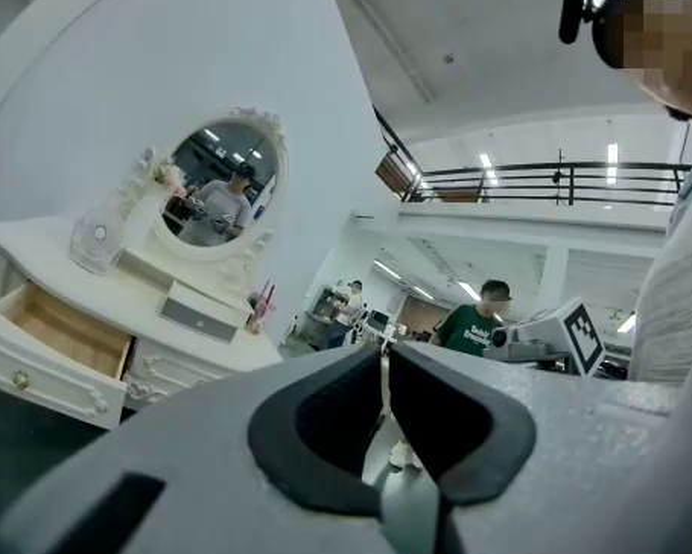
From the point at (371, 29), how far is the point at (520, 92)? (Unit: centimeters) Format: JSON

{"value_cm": 323.4}

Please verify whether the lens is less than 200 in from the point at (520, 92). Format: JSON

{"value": true}

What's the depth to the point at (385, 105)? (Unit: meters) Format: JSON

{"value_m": 4.595}

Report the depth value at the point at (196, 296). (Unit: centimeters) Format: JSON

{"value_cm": 77.0}

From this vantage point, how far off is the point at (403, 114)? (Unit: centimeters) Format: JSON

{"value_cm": 455.5}

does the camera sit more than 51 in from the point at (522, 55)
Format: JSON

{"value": true}

